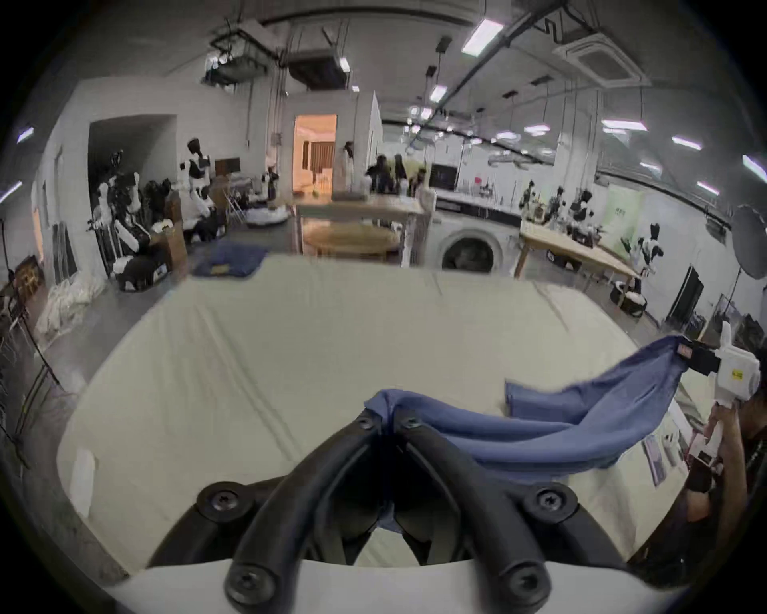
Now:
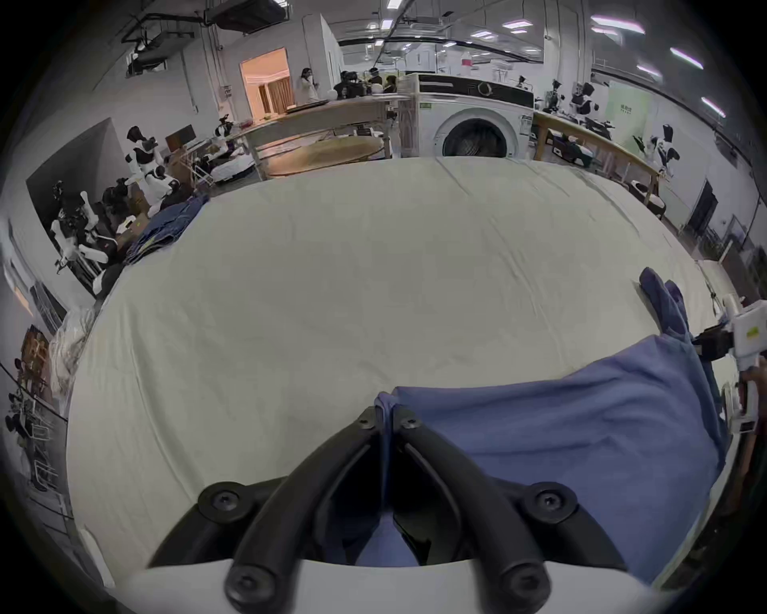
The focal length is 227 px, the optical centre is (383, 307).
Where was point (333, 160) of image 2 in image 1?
[359, 247]
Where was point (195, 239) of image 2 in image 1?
[265, 284]
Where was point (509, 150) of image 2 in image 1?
[495, 265]
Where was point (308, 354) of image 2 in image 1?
[350, 366]
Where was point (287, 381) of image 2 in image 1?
[339, 375]
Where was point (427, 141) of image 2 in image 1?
[432, 249]
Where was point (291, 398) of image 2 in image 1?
[340, 382]
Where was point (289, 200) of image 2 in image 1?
[335, 282]
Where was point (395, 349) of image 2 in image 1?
[389, 372]
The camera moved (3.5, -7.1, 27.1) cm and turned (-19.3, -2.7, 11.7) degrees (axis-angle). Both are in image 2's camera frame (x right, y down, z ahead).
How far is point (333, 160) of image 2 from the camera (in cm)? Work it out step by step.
In image 1: (359, 247)
Lens distortion: too large to triangulate
Depth ≈ 100.4 cm
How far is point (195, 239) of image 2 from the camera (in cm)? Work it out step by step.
In image 1: (265, 284)
Lens distortion: too large to triangulate
Depth ≈ 38.2 cm
